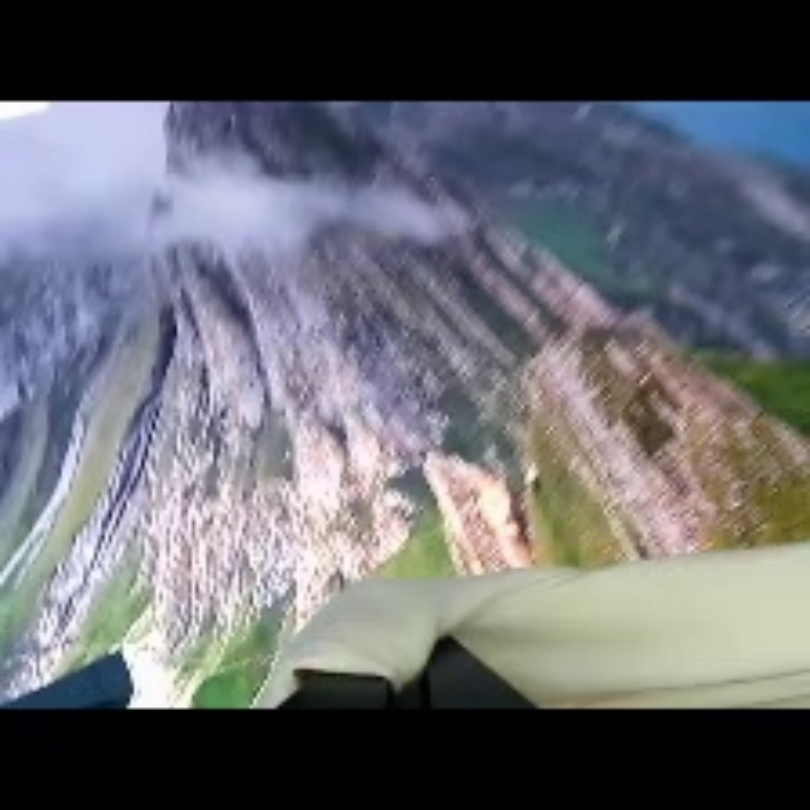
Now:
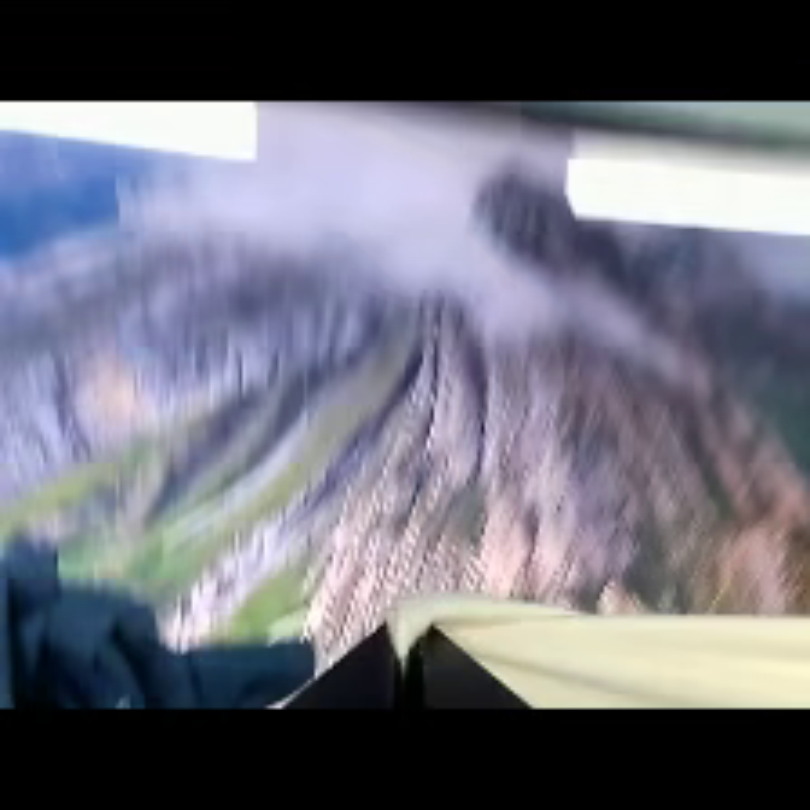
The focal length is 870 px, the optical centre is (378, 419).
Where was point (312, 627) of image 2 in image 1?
[158, 618]
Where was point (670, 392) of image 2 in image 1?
[433, 246]
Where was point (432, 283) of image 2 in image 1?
[161, 238]
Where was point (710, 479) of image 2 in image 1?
[497, 316]
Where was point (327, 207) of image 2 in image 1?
[29, 205]
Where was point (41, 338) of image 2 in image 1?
out of view
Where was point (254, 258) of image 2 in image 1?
out of view
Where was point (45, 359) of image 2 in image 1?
out of view
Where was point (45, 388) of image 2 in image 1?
out of view
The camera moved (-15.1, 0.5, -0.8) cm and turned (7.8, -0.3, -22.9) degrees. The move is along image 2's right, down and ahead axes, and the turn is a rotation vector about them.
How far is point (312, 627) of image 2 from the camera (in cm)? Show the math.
Match in image 1: (158, 618)
Lens distortion: small
Without the rotation = (158, 618) rotated by (-7.8, 0.3, 22.9) degrees = (70, 638)
Shift in x = 70 − 312 = -242 px
Pixels from centre = 70 − 378 = -308 px
Depth = (focal length × move right − pixels from centre × move ahead) / shift = (870 × (-15.1) − (-308) × (-0.8)) / (-242) = (-13137 − 246.4) / (-242) = -13383.4 / (-242) = 55.3 cm
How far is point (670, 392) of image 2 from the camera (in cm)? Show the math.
Match in image 1: (433, 246)
Lens distortion: small
Without the rotation = (433, 246) rotated by (-7.8, 0.3, 22.9) degrees = (475, 399)
Shift in x = 475 − 670 = -195 px
Pixels from centre = 475 − 378 = 97 px
Depth = (focal length × move right − pixels from centre × move ahead) / shift = (870 × (-15.1) − 97 × (-0.8)) / (-195) = (-13137 − (-77.6)) / (-195) = -13059.4 / (-195) = 67.0 cm
